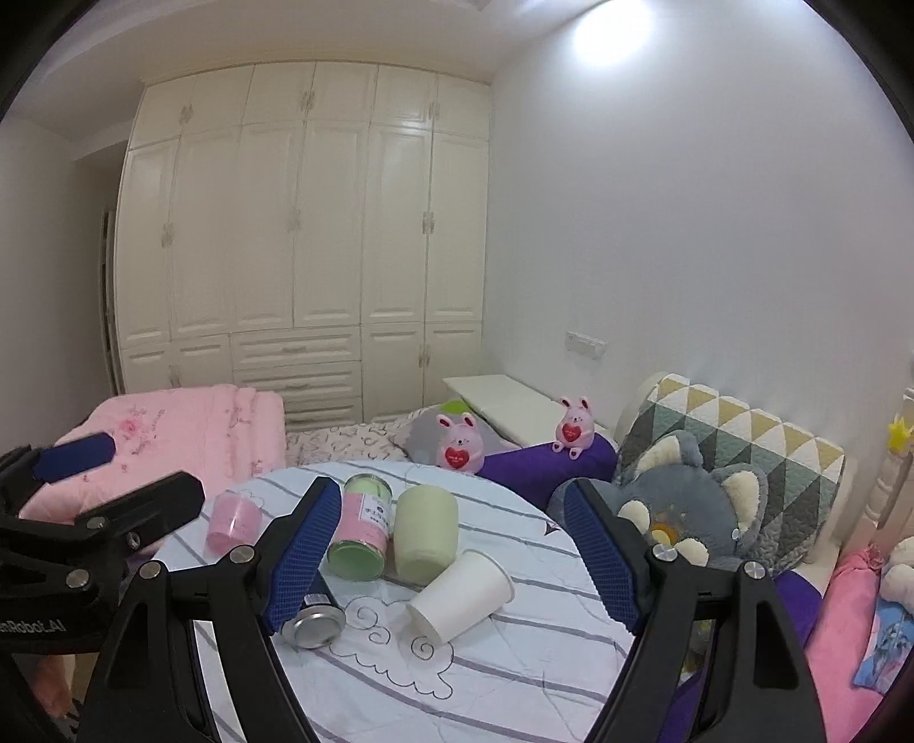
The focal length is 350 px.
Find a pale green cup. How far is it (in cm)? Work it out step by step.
Position in the image: (427, 509)
Edges: (393, 535), (457, 535)
Apparent span = 457 - 393 = 64 px
Physical span ≈ 6.9 cm
Depth = focal length * physical span / apparent span = 350 * 6.9 / 64 = 37.7 cm
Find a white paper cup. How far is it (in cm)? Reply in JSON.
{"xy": [474, 586], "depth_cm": 28.5}
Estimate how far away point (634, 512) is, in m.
0.712
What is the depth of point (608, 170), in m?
1.113
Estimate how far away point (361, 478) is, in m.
0.440
